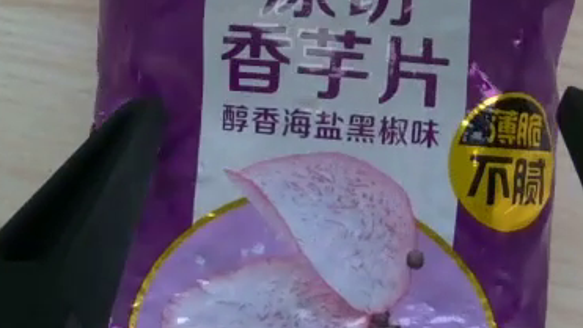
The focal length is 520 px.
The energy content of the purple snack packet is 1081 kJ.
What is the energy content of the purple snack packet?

The purple snack packet has an energy content of 1081 kJ.

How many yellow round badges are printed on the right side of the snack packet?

There is one yellow round badge.

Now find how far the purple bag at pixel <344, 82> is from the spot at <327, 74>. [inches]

0.2 in

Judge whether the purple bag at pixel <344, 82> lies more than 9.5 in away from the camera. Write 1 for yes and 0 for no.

0

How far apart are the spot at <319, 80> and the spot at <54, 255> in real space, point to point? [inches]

2.8 in

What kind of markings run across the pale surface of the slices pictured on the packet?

The slices are covered in small purplish flecks and streaks.

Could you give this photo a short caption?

Gripper reaching for a snack packet

